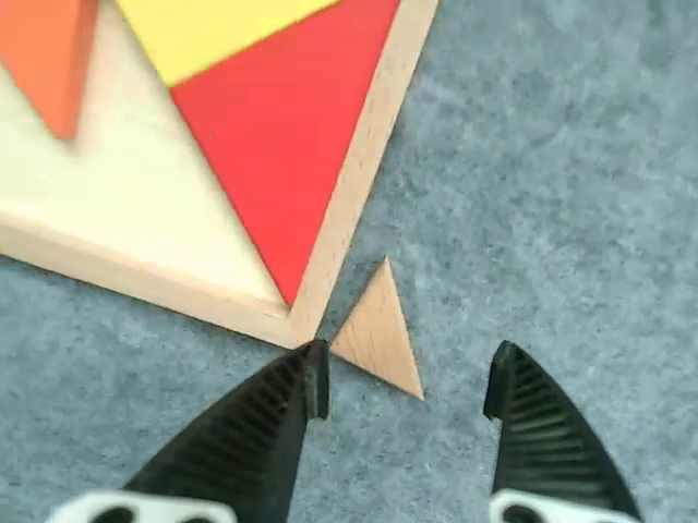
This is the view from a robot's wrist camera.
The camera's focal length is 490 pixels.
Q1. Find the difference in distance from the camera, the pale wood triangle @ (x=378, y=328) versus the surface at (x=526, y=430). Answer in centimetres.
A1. 5.5 centimetres

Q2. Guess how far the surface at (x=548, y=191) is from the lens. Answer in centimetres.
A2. 14.1 centimetres

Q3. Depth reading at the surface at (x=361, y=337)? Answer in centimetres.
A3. 14.7 centimetres

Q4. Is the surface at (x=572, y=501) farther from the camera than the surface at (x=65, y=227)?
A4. No

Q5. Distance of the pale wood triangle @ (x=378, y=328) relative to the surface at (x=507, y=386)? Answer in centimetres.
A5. 4.9 centimetres

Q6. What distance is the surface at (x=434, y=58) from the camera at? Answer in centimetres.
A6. 13.3 centimetres

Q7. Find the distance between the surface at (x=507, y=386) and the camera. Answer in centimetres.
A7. 10.4 centimetres

